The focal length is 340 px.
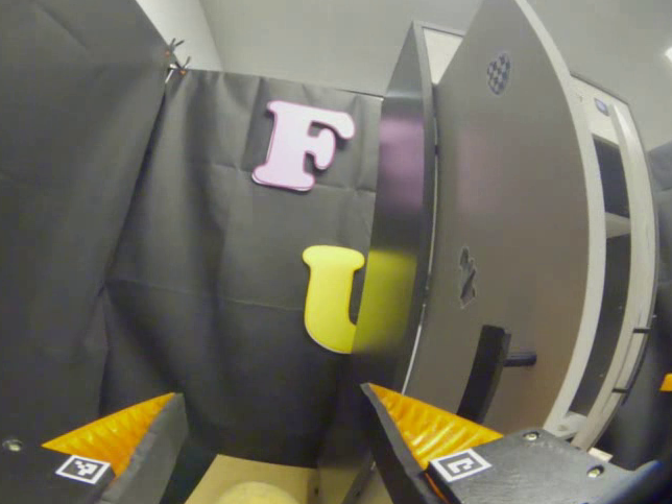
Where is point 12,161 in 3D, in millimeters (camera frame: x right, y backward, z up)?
(-561, -356, 175)

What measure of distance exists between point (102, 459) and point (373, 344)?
0.470 m

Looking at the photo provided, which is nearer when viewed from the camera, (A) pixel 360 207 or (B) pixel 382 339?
(B) pixel 382 339

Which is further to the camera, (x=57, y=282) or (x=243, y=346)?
(x=243, y=346)

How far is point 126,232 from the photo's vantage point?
2.435 ft

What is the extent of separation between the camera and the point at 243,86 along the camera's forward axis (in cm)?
94.5

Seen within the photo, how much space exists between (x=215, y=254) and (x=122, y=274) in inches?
10.04

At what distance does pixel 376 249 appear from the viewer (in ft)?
2.037

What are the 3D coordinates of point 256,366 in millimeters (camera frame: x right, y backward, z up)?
(-190, -790, -337)

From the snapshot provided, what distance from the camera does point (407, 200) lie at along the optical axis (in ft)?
1.511

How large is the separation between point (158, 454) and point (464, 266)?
0.304 m

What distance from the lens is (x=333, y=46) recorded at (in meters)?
2.079

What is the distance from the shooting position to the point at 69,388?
1.688 feet

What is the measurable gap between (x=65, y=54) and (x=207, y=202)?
22.71 inches

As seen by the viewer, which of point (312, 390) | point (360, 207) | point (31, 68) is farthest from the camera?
point (360, 207)

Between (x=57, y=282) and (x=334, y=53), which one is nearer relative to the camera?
(x=57, y=282)

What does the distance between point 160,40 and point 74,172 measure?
648 millimetres

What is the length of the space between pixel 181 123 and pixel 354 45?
1877 mm

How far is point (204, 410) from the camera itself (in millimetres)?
742

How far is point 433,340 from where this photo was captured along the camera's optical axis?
1.140ft

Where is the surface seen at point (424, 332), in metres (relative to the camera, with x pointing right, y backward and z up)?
(0.107, -0.378, -0.108)

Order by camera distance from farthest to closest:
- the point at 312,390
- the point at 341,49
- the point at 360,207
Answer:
1. the point at 341,49
2. the point at 360,207
3. the point at 312,390

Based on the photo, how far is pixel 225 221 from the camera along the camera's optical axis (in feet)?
2.742
